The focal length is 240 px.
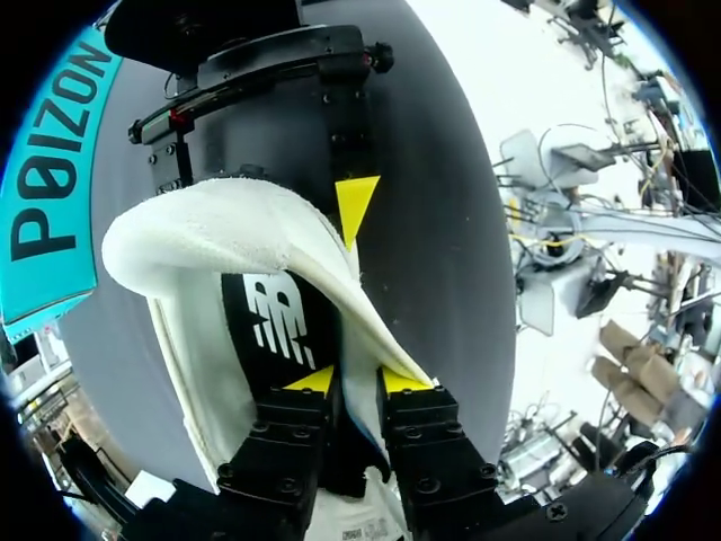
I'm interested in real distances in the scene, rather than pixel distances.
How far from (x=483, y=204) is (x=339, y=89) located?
0.121 metres

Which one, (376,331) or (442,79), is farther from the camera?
(442,79)

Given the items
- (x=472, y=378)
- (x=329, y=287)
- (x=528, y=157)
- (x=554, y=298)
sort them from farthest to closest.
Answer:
(x=554, y=298) → (x=528, y=157) → (x=472, y=378) → (x=329, y=287)

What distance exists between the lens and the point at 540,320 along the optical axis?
2.397ft

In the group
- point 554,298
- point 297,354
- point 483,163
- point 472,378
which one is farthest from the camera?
point 554,298

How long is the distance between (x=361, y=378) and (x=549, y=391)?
5.876 ft

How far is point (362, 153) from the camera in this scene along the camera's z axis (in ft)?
0.303

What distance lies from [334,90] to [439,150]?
89 mm

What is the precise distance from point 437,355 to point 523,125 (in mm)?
1296

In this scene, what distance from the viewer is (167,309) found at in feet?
0.299

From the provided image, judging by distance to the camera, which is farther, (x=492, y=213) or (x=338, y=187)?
(x=492, y=213)

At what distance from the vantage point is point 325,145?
0.442ft

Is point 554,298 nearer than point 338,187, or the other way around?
point 338,187

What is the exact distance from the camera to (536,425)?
3.710 feet

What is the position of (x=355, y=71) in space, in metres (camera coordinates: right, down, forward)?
(-0.003, -0.086, 0.072)

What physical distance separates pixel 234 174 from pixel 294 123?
0.173 ft

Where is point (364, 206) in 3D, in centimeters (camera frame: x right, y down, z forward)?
(0.1, -3.2, 10.5)

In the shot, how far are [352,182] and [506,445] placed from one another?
6.238 feet

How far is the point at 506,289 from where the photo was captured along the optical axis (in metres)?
0.158

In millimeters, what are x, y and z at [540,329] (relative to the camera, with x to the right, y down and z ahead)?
(717, 213, 742)

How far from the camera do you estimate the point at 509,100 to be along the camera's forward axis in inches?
31.20

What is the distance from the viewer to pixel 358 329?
10.1 cm

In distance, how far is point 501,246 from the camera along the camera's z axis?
5.99 inches
